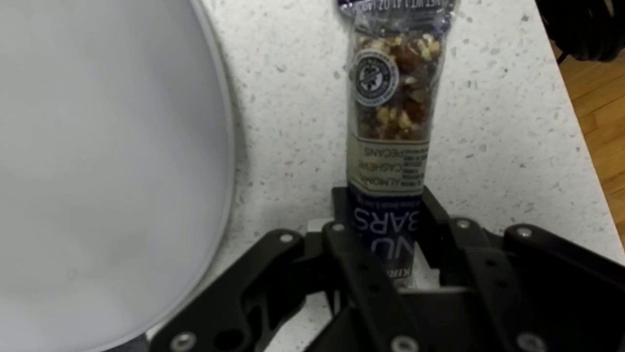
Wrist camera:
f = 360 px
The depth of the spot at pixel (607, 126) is 1015 millimeters.
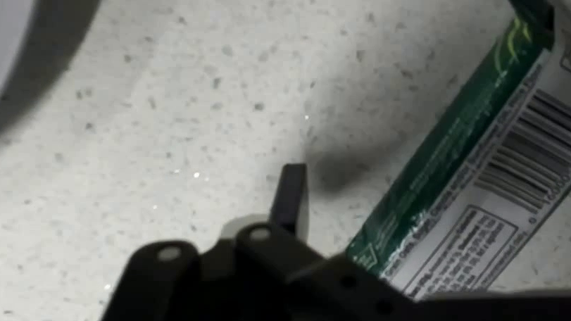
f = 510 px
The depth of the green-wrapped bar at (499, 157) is 137 millimeters.
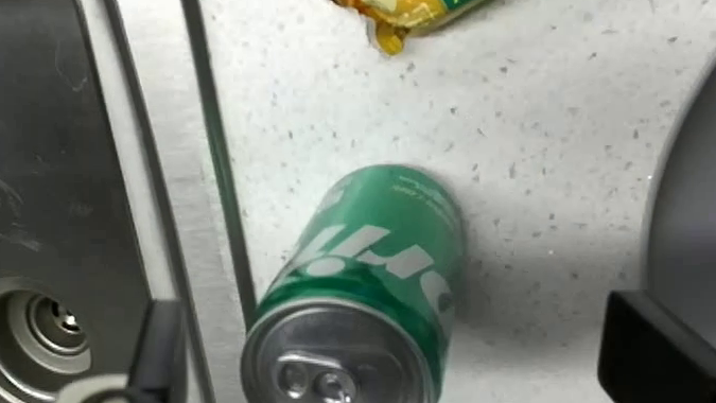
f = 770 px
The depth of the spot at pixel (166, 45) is 289 millimeters.
